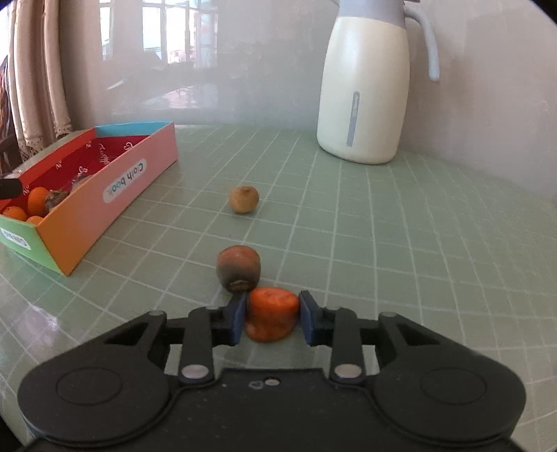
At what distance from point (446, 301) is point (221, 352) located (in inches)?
6.73

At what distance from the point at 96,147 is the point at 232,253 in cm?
36.3

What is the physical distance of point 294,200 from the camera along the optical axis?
10.60 inches

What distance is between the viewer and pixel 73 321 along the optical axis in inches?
5.60

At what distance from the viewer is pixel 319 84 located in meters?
0.40

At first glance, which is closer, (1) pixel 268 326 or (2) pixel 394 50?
(1) pixel 268 326

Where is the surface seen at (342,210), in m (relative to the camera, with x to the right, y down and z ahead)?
(0.070, -0.027, 0.257)

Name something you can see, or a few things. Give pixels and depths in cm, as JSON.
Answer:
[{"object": "orange chunk", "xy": [272, 313], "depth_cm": 12.4}, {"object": "box", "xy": [115, 195], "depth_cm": 22.8}, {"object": "white thermos jug", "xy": [364, 87], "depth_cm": 27.8}, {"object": "green checked table", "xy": [400, 243], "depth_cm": 22.1}, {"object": "brown-orange chunk", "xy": [238, 268], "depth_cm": 15.7}, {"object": "small tan fruit", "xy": [244, 199], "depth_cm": 23.4}]

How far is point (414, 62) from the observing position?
12.74 inches

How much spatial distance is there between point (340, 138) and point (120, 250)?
0.991 feet

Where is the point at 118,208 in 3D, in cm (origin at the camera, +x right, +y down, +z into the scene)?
(-16.2, -3.0, 23.7)

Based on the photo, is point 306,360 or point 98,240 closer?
point 306,360

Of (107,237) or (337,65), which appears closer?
(107,237)

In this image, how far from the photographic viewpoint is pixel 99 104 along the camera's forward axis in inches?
21.02

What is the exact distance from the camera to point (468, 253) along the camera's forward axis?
0.21 m

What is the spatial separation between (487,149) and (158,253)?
57.2 centimetres

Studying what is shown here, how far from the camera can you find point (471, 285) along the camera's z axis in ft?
0.59

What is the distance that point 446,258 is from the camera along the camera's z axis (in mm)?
206
